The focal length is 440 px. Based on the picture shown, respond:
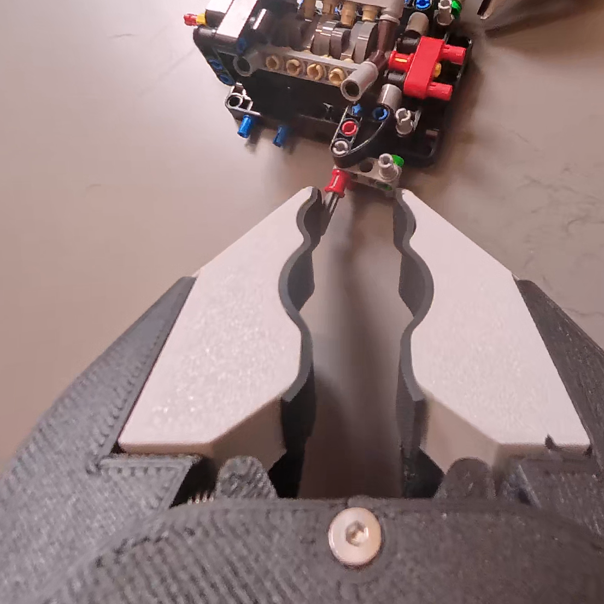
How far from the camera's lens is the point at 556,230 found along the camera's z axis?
0.144 meters

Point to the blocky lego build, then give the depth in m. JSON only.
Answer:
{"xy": [328, 51], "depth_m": 0.142}

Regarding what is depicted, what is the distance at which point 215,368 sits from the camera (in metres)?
0.080

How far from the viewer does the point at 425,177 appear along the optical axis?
15.8cm

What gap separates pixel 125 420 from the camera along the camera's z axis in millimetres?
74

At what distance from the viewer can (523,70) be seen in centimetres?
15.5

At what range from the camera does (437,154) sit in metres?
0.158

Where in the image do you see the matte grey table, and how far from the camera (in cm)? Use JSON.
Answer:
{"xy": [61, 165], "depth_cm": 19.6}

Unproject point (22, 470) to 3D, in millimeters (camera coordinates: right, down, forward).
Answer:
(-37, 21, 70)

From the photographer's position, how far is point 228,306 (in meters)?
0.091

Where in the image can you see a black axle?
[328, 202]

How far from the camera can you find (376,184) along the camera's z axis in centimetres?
14.8
